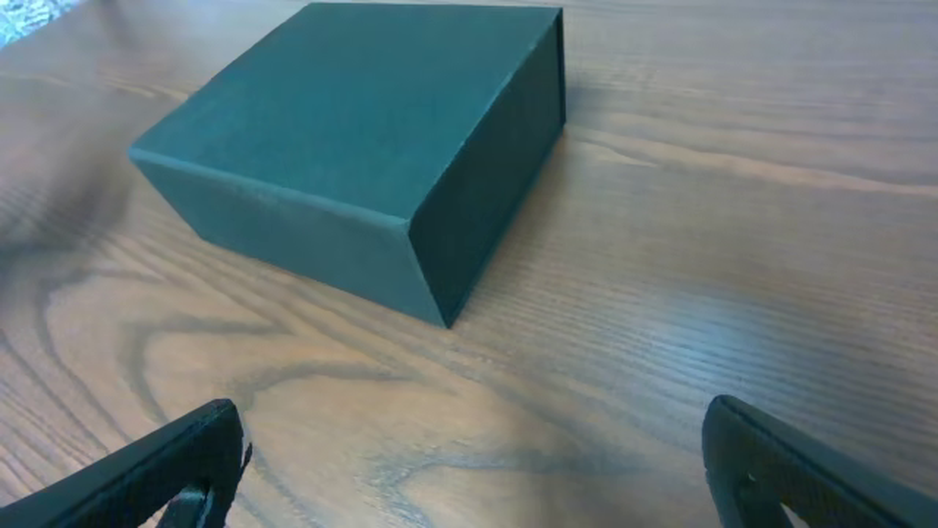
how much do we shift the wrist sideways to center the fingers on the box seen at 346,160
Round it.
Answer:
Left by 6 cm.
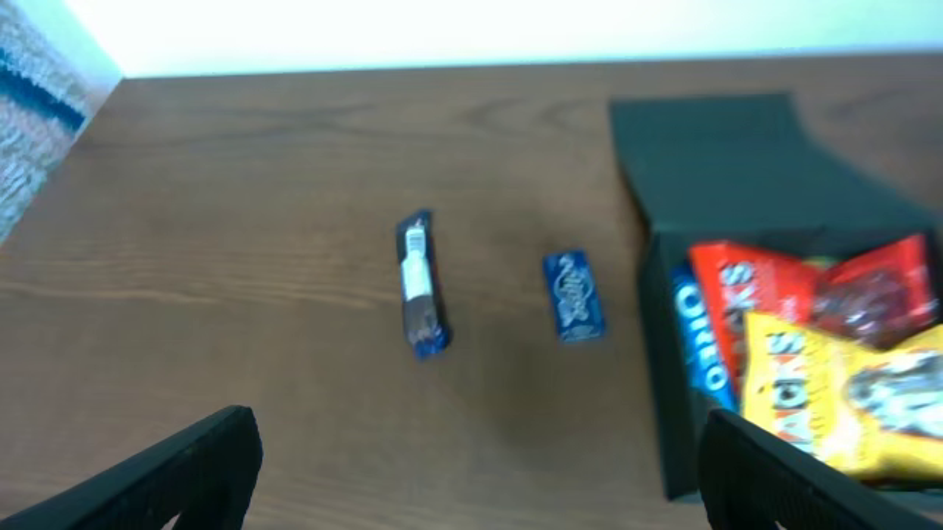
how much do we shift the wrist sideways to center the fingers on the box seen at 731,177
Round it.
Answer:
Right by 23 cm.
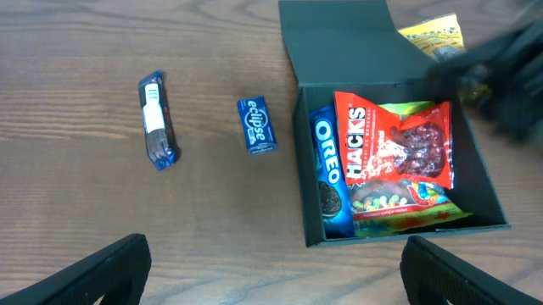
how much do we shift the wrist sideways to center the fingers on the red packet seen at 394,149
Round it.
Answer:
Right by 15 cm.
